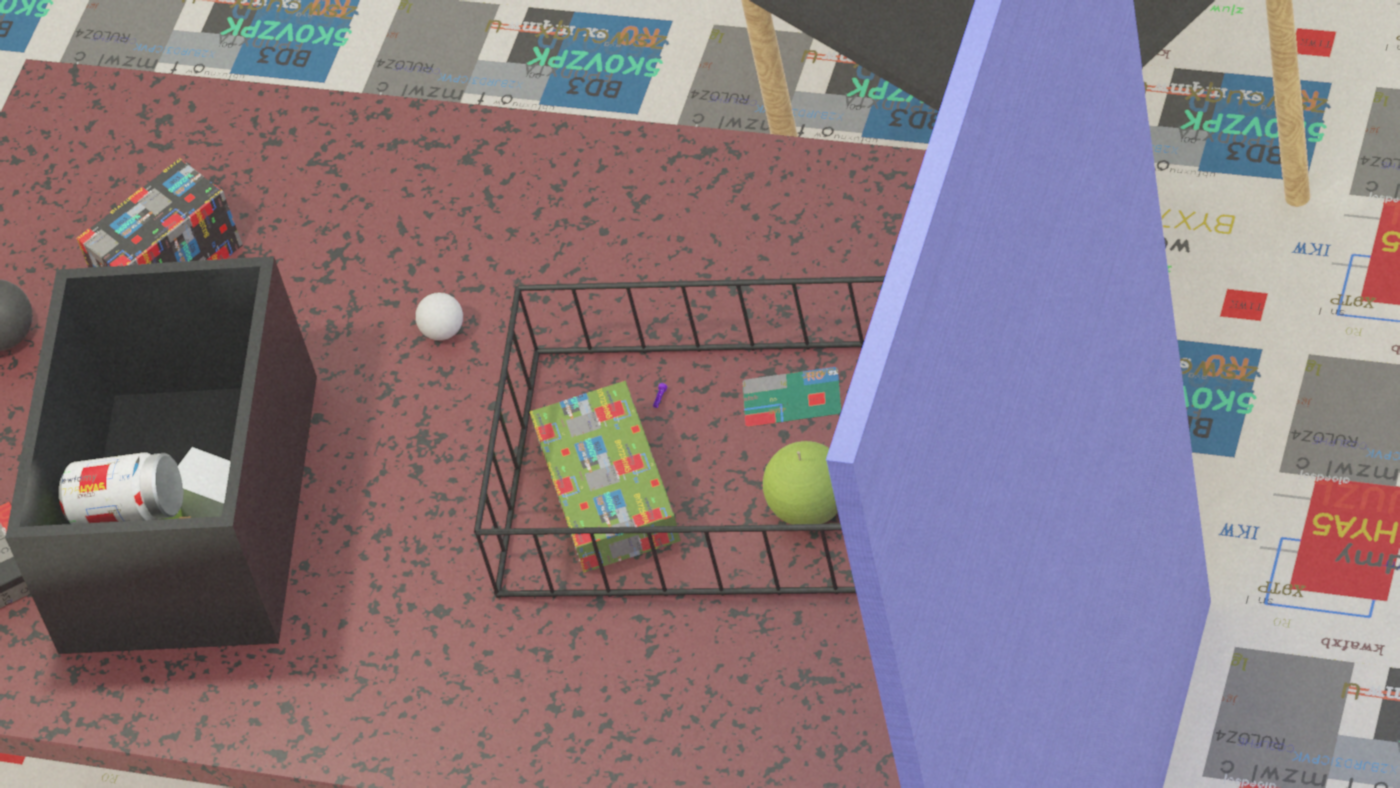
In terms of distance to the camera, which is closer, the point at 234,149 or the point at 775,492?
the point at 775,492

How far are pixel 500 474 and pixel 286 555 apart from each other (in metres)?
0.207

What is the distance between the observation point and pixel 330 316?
14.046ft

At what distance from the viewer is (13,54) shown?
5542mm

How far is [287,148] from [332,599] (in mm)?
549

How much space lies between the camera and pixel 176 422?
4226mm

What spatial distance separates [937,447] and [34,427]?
34.62 inches

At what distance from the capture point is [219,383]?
4236 millimetres

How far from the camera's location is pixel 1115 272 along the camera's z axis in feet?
13.553

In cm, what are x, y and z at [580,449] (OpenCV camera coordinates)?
(-10.5, 4.9, 408.4)

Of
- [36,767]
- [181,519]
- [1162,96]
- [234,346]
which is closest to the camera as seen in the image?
[181,519]

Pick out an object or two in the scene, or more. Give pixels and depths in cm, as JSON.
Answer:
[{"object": "jar", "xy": [121, 489], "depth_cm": 400.8}, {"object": "ball", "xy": [439, 316], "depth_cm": 420.9}]

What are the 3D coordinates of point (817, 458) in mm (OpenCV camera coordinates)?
(101, 56, 3997)

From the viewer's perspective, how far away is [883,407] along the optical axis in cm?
341.5

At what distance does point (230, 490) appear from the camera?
394.5 centimetres

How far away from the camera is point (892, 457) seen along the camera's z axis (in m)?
3.457

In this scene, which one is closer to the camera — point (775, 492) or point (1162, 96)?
point (775, 492)

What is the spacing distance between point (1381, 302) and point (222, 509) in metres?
1.452
